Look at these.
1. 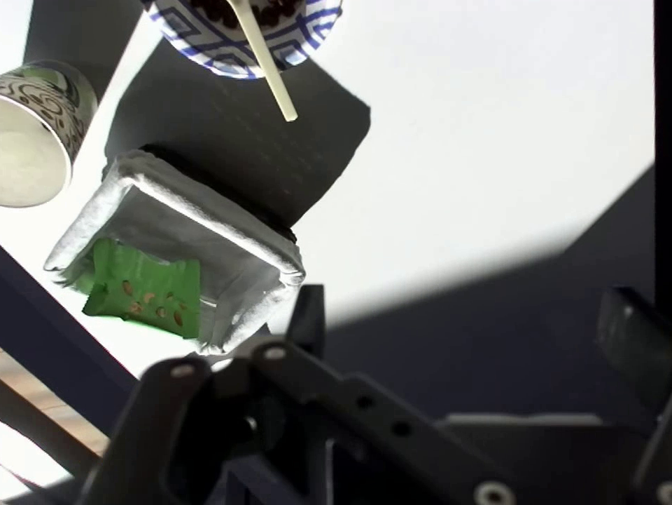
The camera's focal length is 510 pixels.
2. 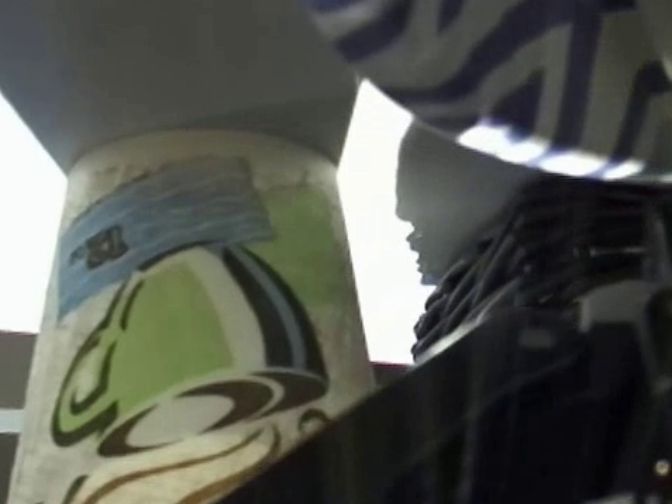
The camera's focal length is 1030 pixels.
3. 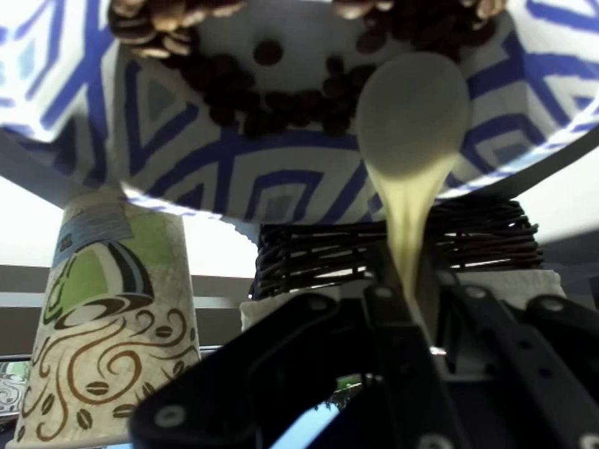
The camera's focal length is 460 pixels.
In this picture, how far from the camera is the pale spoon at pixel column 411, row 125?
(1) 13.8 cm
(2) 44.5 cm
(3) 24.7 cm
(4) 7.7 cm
1
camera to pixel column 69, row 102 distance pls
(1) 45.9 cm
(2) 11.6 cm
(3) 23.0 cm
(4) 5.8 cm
2
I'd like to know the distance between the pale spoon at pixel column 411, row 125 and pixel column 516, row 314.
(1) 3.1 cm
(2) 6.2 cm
2
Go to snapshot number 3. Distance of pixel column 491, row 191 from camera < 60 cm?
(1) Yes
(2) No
1
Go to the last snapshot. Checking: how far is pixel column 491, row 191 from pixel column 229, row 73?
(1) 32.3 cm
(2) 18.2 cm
2
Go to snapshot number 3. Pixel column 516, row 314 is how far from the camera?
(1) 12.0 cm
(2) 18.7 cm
1
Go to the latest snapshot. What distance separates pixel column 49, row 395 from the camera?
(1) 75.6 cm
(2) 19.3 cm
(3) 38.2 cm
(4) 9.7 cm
2
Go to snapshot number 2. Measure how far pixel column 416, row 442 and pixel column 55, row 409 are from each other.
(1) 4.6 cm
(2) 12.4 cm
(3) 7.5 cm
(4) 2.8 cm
2
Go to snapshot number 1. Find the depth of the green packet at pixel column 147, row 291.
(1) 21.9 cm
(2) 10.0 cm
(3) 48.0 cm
3
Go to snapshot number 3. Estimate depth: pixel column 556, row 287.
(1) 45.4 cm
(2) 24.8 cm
2
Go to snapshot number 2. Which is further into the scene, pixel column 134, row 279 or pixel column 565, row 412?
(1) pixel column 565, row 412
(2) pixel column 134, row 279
2
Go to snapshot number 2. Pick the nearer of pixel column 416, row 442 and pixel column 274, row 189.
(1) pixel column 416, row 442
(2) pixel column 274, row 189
1
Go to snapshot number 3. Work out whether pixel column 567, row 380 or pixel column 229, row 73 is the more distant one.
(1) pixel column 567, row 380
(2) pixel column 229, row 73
2
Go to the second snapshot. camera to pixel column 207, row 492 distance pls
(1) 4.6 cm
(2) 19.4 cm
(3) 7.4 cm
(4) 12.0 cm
2
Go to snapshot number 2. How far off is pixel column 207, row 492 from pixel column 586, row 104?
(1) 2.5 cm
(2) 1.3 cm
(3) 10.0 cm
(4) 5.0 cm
3
